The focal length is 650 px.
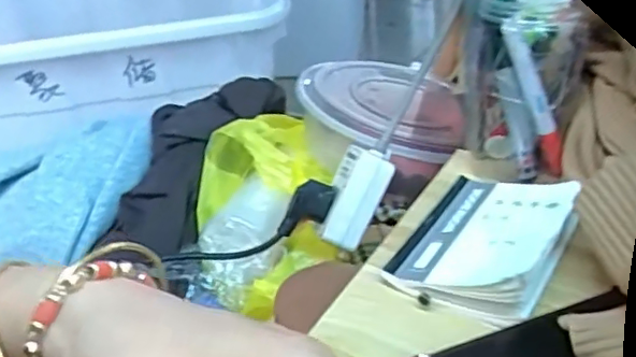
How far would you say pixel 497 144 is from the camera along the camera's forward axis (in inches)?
22.45

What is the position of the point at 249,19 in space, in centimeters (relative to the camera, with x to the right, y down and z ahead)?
(-11.1, -25.8, 106.4)

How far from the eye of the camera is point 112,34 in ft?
3.47

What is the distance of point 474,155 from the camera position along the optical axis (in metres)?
0.59

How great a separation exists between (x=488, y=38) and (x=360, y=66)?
0.27m

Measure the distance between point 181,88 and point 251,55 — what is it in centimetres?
15.3

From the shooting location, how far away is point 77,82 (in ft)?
3.71

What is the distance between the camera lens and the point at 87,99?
116.2 centimetres

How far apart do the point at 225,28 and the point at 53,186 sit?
48.5cm

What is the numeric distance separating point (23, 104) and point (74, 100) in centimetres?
9.3

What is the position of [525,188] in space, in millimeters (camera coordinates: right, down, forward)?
(161, 8, 506)

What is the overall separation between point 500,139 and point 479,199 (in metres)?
0.08

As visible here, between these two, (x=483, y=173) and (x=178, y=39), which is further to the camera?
(x=178, y=39)

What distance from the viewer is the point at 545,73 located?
1.641 ft

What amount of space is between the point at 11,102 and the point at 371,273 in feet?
3.04

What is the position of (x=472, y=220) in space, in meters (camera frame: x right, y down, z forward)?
(0.114, 0.031, 0.483)

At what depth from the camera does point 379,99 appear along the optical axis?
28.82 inches

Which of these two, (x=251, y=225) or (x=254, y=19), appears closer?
(x=251, y=225)

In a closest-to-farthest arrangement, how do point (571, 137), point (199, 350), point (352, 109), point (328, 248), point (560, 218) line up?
point (199, 350) < point (560, 218) < point (571, 137) < point (328, 248) < point (352, 109)

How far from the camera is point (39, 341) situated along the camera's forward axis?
0.21 metres

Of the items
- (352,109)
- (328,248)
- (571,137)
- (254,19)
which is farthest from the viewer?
(254,19)

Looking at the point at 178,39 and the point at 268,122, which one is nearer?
the point at 268,122

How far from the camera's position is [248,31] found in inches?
42.80
